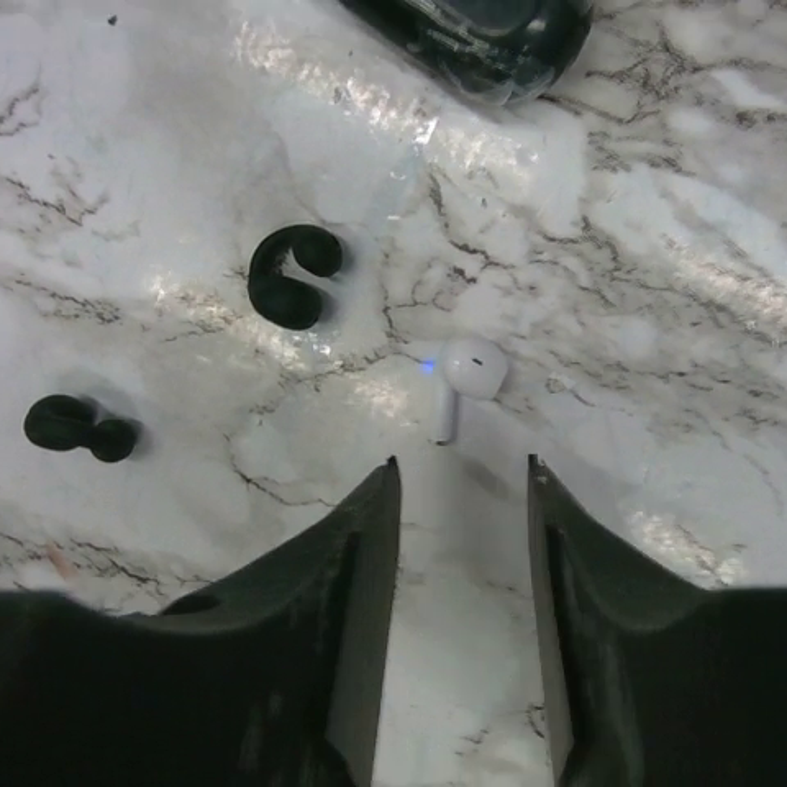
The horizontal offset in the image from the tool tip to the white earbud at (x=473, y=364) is 0.2cm right.
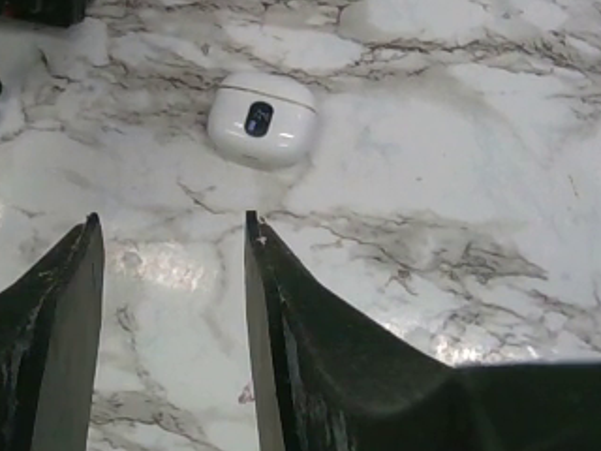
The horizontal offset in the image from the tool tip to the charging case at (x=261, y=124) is 3.7cm right.
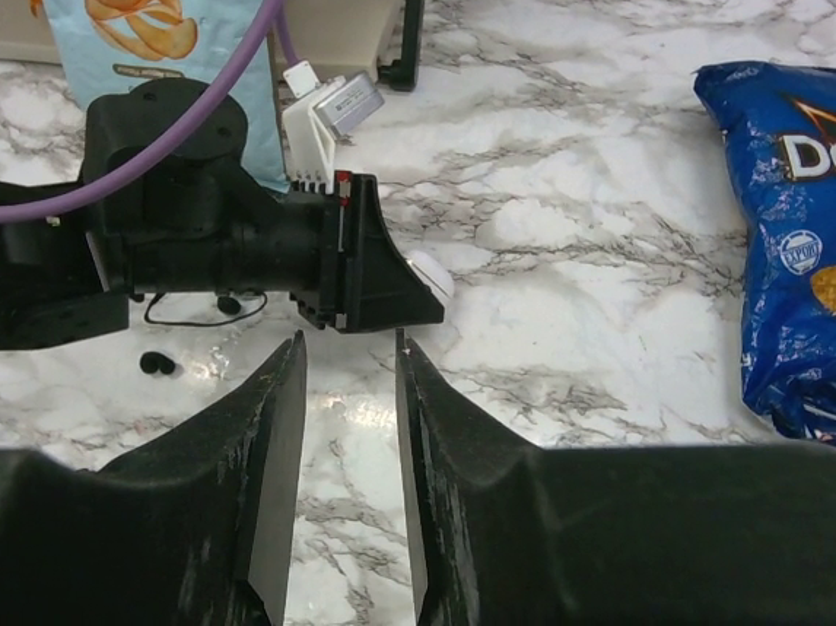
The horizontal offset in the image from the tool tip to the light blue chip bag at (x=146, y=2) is 15.4cm left.
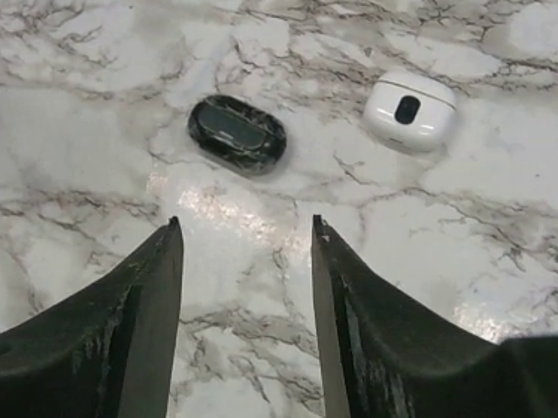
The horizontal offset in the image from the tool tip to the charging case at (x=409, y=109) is 9.1cm right.
